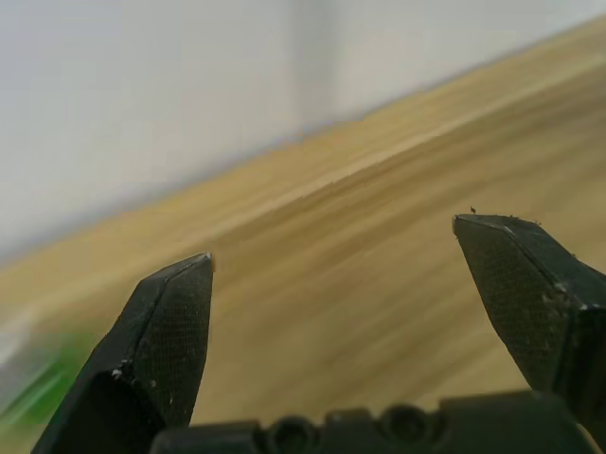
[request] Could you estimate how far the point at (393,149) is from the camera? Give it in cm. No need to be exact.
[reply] around 25cm
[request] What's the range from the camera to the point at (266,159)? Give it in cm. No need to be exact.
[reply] around 26cm
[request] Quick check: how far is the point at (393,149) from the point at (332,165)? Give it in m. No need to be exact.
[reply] around 0.04m
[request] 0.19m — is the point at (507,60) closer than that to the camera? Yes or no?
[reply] no
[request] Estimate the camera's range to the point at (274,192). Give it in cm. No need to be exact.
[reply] around 24cm
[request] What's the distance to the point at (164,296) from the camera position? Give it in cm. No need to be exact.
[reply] around 7cm
